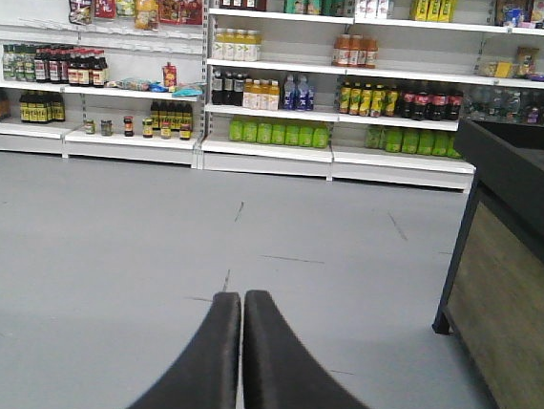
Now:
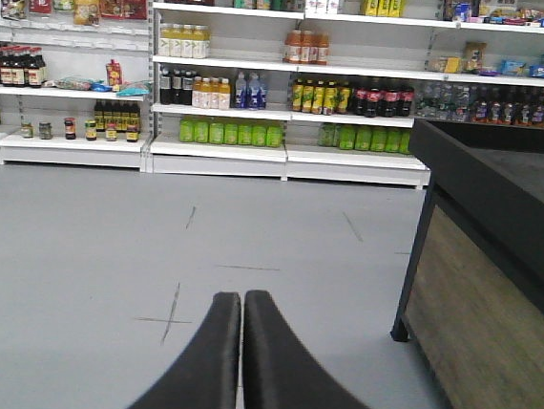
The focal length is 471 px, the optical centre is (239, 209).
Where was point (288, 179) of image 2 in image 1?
[333, 179]
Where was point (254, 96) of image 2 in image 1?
[302, 98]
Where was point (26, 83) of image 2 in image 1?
[90, 83]
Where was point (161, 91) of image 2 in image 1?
[213, 92]
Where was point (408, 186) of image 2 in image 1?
[454, 190]
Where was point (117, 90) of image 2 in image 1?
[173, 91]
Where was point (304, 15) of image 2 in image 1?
[354, 20]
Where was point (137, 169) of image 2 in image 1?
[189, 166]
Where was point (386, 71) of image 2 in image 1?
[434, 75]
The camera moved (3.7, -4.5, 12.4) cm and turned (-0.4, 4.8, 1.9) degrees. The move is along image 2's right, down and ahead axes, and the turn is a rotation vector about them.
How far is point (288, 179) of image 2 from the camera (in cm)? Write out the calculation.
Same point in image 1: (333, 179)
Lens distortion: small
Without the rotation = (333, 179) rotated by (0.4, -4.8, -1.9) degrees = (292, 174)
Parallax in y = 174 − 179 = -5 px, too small to triangulate
Estimated depth ≈ 313.0 cm
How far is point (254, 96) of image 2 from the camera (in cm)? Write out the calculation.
Same point in image 1: (302, 98)
Lens distortion: small
Without the rotation = (302, 98) rotated by (0.4, -4.8, -1.9) degrees = (259, 94)
Parallax in x = 259 − 254 = 5 px, too small to triangulate
Estimated depth ≈ 306.1 cm
